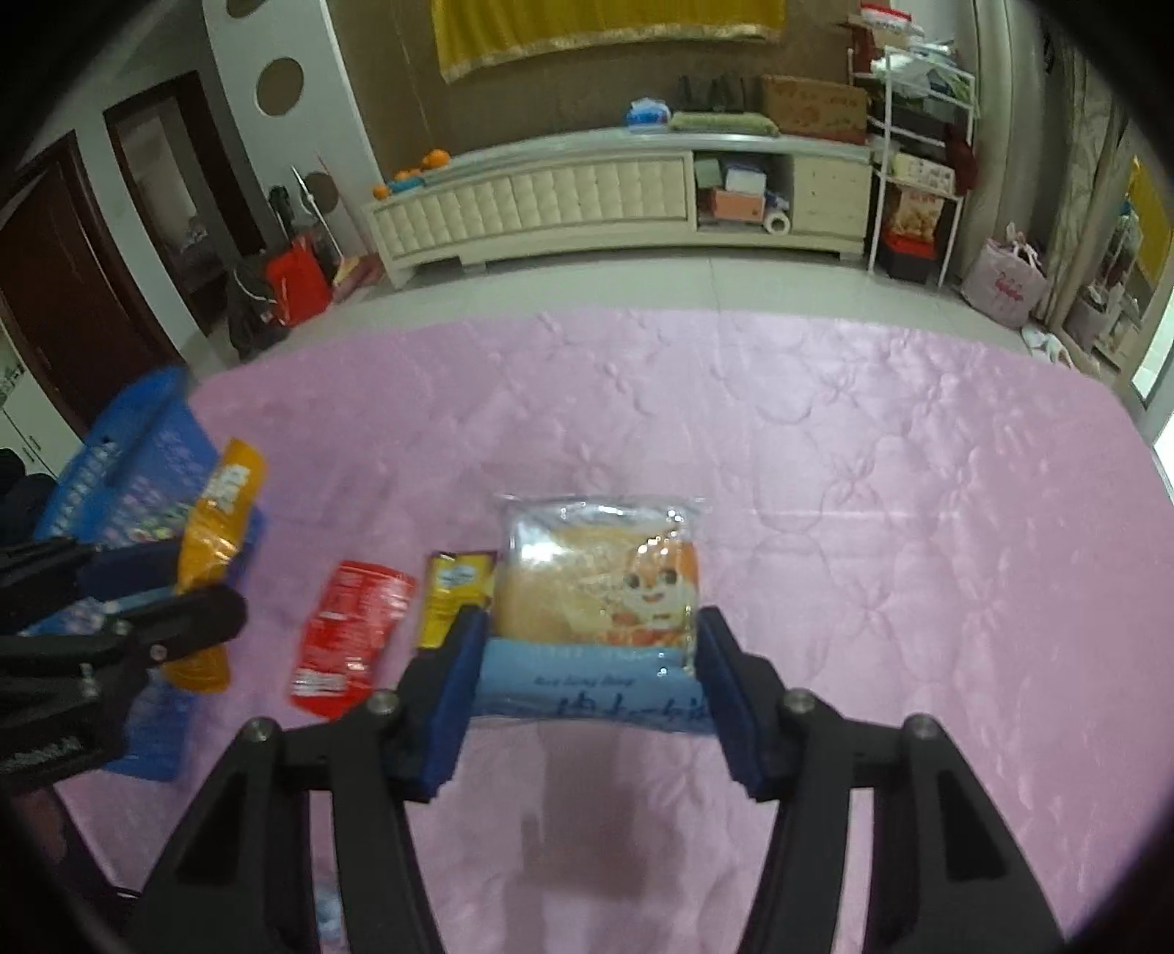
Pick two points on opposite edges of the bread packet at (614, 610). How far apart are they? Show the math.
True span ~ 5.3 cm
Opposite edges: (494, 601), (697, 617)
Span in the image = sqrt((697 - 494)**2 + (617 - 601)**2) = 204 px
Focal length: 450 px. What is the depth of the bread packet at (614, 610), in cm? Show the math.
Distance = focal length * true span / span in the image = 450 * 5.3 / 204 = 11.7 cm
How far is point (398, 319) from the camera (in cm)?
130.6
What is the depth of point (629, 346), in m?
0.301
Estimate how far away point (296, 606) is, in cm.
21.6
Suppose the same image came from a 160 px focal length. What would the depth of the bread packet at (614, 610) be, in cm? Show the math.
Distance = focal length * true span / span in the image = 160 * 5.3 / 204 = 4.2 cm
